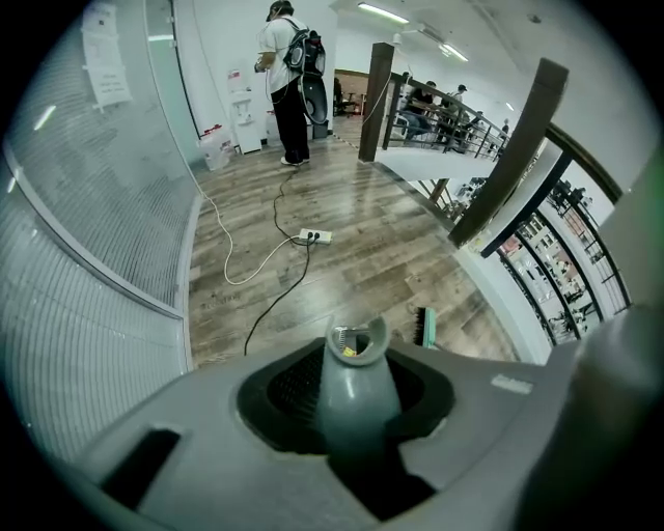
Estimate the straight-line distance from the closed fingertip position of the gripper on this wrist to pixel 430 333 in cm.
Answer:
60.4

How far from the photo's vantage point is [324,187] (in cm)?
136.5

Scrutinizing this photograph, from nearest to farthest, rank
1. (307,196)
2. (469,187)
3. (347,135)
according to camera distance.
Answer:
(307,196), (347,135), (469,187)

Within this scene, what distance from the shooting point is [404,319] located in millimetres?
758

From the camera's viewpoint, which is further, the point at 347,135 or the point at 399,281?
the point at 347,135

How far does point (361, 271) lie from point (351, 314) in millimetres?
266

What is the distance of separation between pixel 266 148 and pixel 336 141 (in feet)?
3.674

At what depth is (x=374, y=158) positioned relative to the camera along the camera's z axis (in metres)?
1.701

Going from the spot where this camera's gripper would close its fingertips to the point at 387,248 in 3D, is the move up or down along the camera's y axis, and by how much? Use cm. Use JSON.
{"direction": "up", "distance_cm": 15.3}

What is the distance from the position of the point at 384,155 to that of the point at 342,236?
1.498 metres

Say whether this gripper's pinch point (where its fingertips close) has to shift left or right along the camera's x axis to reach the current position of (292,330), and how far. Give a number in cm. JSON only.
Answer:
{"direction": "left", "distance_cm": 21.9}

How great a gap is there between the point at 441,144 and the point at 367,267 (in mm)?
2959

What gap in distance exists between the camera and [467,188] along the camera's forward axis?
4.995 meters

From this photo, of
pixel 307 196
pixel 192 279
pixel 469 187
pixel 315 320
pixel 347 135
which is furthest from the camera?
pixel 469 187

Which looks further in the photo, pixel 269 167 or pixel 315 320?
pixel 269 167

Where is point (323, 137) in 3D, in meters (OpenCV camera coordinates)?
(-0.209, -2.142, 2.238)

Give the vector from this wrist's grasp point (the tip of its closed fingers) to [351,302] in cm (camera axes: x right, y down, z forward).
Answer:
(7.4, 15.1, 69.5)

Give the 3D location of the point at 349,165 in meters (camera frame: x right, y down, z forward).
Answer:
(0.158, -1.142, 1.648)

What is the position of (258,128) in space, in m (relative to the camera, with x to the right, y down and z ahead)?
(-1.094, -1.938, 1.693)

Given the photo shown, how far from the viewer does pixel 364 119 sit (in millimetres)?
1367

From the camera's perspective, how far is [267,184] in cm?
139.4

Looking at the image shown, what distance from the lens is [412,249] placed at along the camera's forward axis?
101.1cm

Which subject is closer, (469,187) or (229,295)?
(229,295)

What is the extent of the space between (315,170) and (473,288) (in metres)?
1.787

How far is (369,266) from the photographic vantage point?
0.929m

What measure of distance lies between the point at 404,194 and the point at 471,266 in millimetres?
886

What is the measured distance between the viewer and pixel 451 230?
1.032 m
